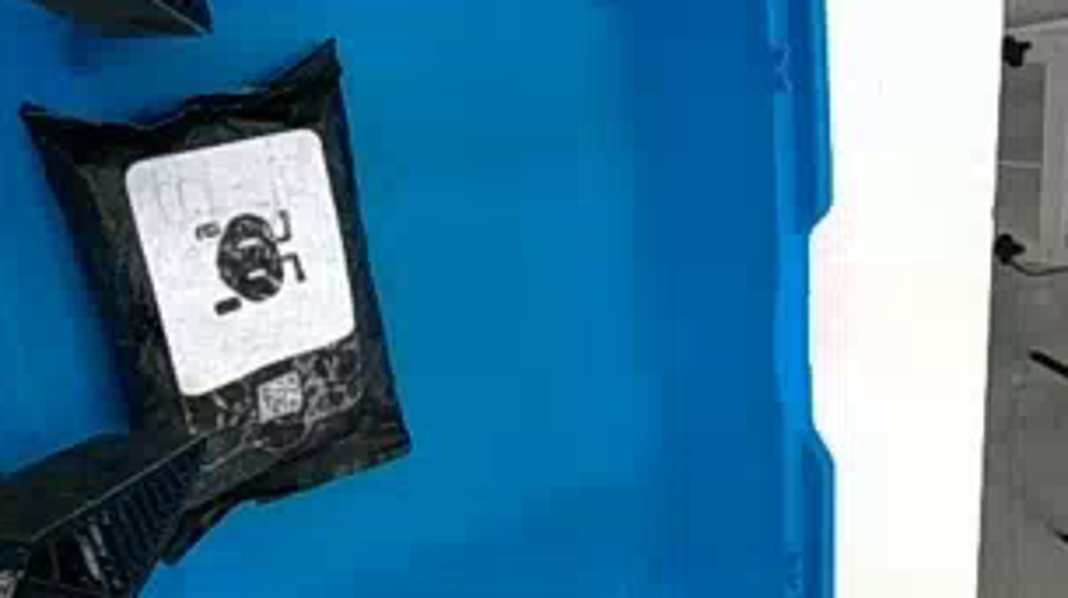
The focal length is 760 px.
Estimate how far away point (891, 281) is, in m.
0.360
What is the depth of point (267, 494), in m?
0.229
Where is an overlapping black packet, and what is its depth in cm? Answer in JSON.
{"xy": [208, 194], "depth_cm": 20.3}
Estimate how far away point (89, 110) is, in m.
0.212
